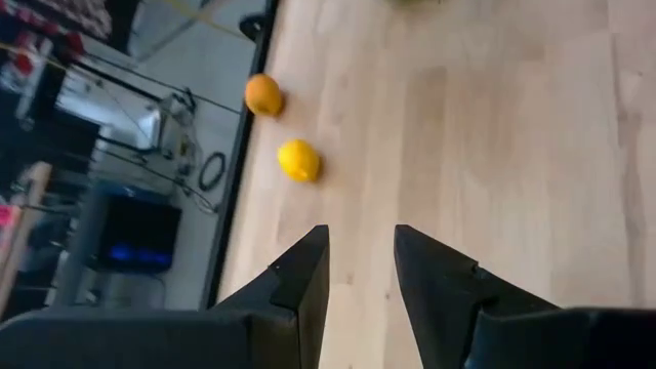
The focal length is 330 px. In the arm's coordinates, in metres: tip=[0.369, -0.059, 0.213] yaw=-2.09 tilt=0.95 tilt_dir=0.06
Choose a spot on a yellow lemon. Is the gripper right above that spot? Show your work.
Yellow lemon: at (299, 160)
Where the gripper would land: (506, 295)
Gap right in the picture ≈ -0.204 m
Gap up in the picture ≈ 0.173 m
Picture right, in the arm's axes = (cos(yaw), sin(yaw)) = (cos(-2.09), sin(-2.09)) = (-0.496, -0.868)
Picture up, in the arm's axes = (-sin(yaw), cos(yaw)) = (0.868, -0.496)
Move = gap right × picture right + gap up × picture up = -0.204 × (-0.496, -0.868) + 0.173 × (0.868, -0.496) = (0.251, 0.091) m
Target = tip + move = (0.369, -0.059) + (0.251, 0.091) = (0.620, 0.032) m
Length of the move = √(0.251² + 0.091²) = 0.267 m
Lined up (within 0.02 m)? 0.267 ≥ 0.02, so no
